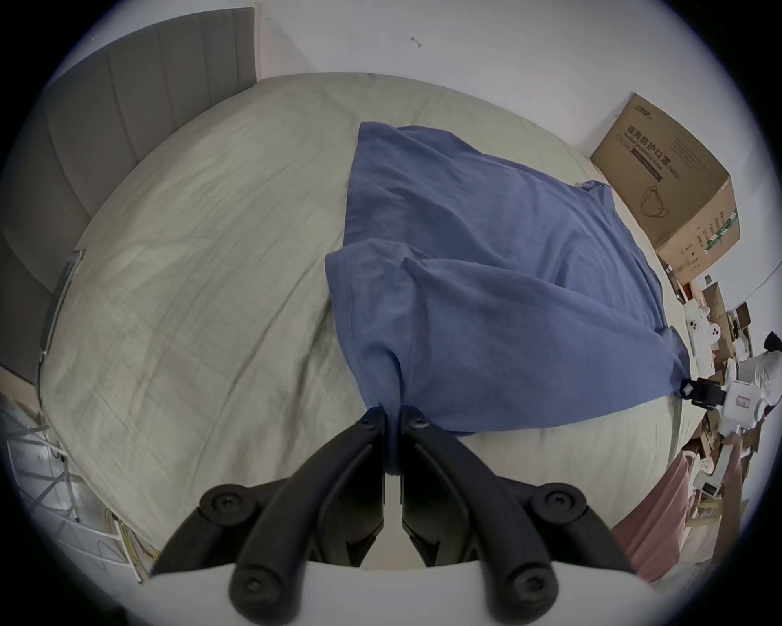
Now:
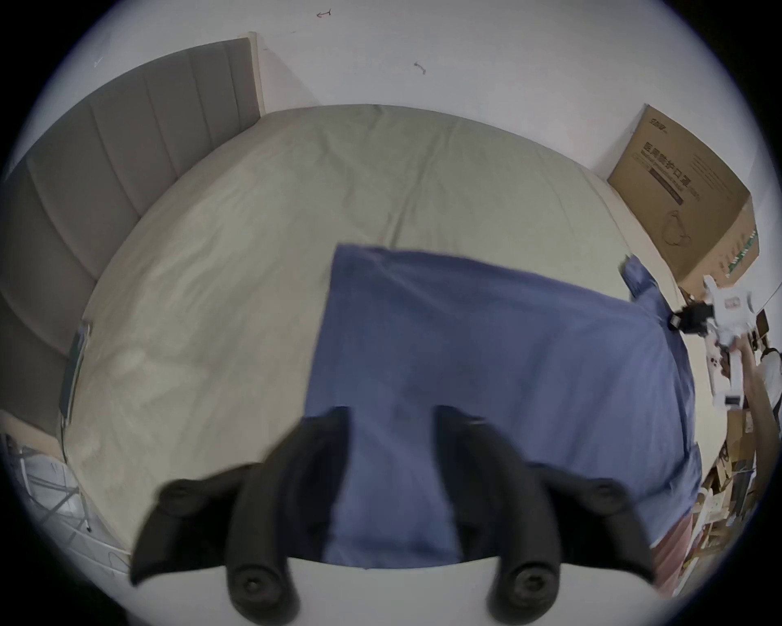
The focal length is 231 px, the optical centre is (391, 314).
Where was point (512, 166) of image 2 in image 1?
[496, 127]
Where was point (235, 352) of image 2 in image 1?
[244, 223]
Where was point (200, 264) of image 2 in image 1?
[210, 172]
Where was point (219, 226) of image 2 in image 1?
[229, 148]
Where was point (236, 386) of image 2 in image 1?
[241, 248]
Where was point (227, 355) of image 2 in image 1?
[235, 226]
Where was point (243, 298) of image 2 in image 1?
[255, 187]
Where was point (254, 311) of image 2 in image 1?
[266, 194]
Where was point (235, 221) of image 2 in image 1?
[245, 143]
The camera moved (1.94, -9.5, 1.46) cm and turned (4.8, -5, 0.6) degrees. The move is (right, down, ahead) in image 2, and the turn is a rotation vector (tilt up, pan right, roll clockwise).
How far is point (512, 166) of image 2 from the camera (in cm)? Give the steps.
In image 1: (496, 127)
Lens distortion: too large to triangulate
Depth by eye ≈ 39.6 cm
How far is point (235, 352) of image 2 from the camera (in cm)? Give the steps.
In image 1: (244, 223)
Lens distortion: too large to triangulate
Depth by eye ≈ 16.6 cm
